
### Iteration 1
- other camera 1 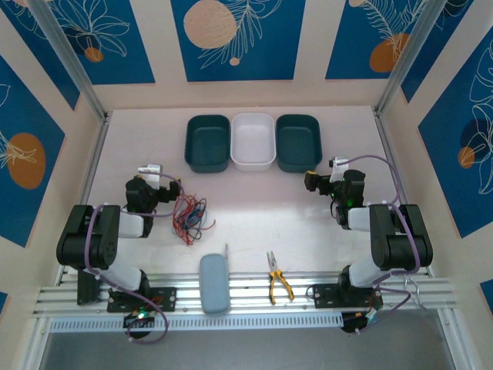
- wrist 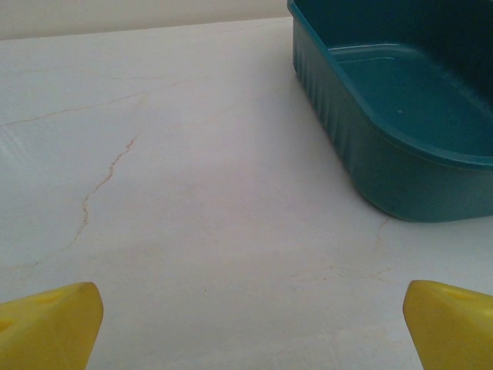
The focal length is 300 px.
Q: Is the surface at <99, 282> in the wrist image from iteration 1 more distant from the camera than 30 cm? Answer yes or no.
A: No
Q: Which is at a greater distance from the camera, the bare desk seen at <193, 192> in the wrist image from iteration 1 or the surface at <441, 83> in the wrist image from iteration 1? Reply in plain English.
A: The surface at <441, 83> in the wrist image from iteration 1 is more distant.

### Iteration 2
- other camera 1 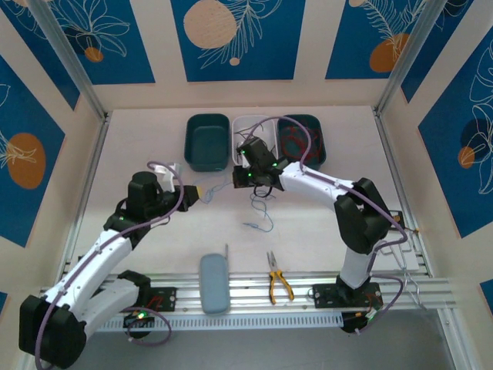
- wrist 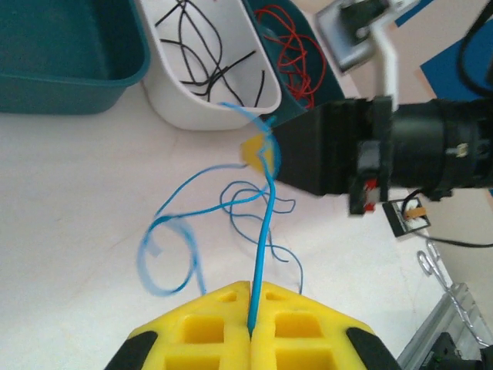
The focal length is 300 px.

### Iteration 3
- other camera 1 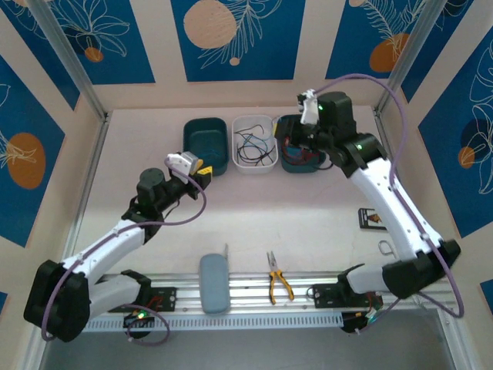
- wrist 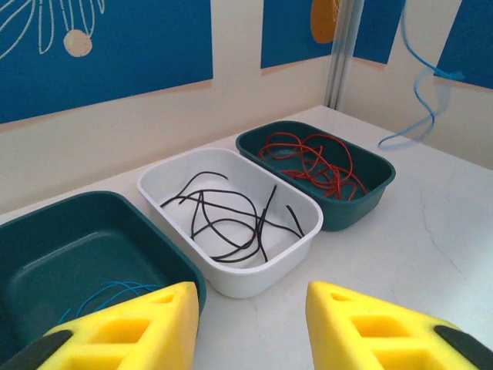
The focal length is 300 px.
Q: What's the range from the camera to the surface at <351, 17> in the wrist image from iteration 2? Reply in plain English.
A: Approximately 17 cm.
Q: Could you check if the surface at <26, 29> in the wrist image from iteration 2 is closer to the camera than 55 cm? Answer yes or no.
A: Yes
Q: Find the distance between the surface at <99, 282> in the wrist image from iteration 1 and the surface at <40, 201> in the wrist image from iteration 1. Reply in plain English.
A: That's roughly 8 cm.
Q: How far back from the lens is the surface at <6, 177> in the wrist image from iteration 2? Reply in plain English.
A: Somewhere near 22 cm.
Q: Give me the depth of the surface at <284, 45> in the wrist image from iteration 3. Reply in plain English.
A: The surface at <284, 45> in the wrist image from iteration 3 sits about 67 cm away.
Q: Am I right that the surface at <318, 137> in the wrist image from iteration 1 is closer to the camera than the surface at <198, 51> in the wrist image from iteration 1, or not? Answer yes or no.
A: Yes
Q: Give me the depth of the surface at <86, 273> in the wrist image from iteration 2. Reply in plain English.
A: Looks like 23 cm.
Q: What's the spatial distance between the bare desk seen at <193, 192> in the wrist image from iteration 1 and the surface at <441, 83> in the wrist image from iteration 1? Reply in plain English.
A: Just about 25 cm.
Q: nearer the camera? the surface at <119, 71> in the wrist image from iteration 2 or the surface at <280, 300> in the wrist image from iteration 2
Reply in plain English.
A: The closer one is the surface at <280, 300> in the wrist image from iteration 2.
